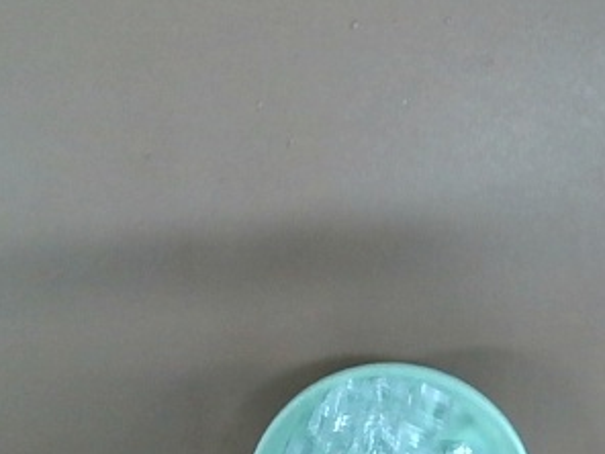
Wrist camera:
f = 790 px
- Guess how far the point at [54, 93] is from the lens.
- Approximately 42.5 centimeters.
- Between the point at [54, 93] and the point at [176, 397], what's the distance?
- It comes to 16.8 centimeters.
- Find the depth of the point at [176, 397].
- About 42.5 centimeters from the camera.
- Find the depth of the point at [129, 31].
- The camera is 41.7 centimeters from the point at [129, 31].
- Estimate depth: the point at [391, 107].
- I'd estimate 39.9 centimeters.
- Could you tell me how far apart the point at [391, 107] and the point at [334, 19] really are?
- Close to 5.2 centimeters.
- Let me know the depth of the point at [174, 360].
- That's 42.4 centimeters.
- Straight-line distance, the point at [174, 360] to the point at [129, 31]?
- approx 16.9 centimeters
